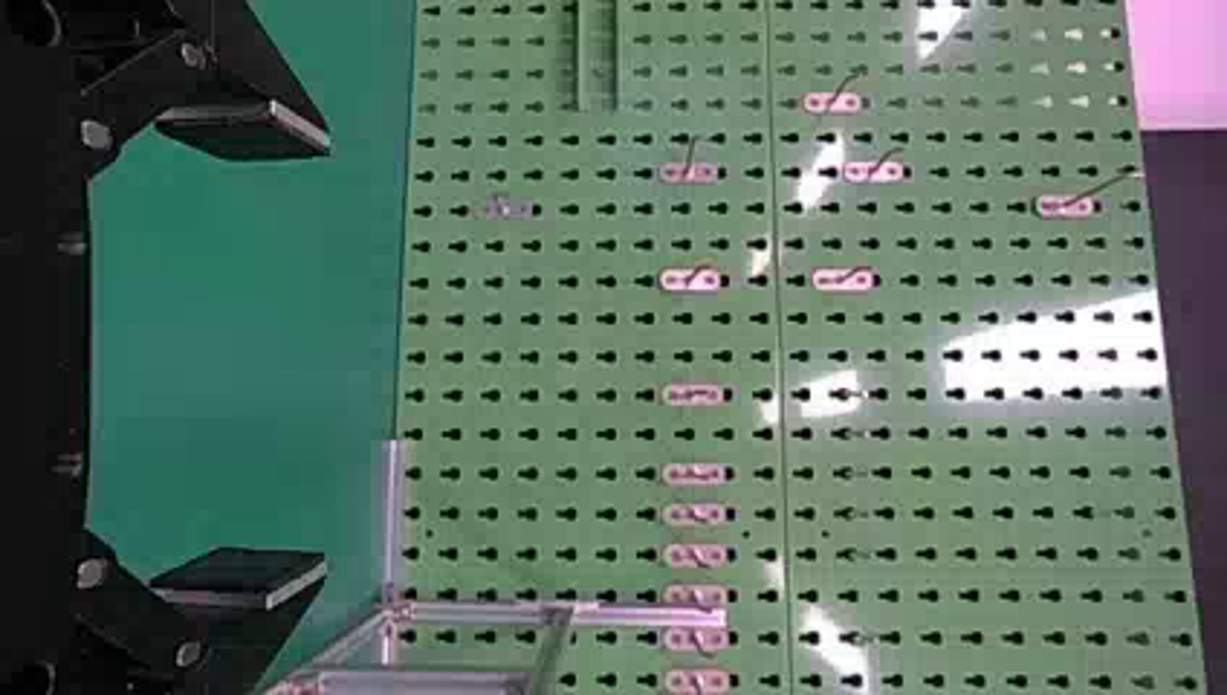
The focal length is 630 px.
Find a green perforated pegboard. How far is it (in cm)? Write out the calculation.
Position in the image: (936, 435)
Edges: (406, 347), (1161, 347)
Size in pixels = 1161 - 406 = 755 px
Actual size ~ 96.3 cm
Depth = focal length * actual size / size in pixels = 630 * 96.3 / 755 = 80.4 cm
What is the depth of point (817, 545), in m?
0.761
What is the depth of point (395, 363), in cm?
78.6
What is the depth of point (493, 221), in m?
0.819
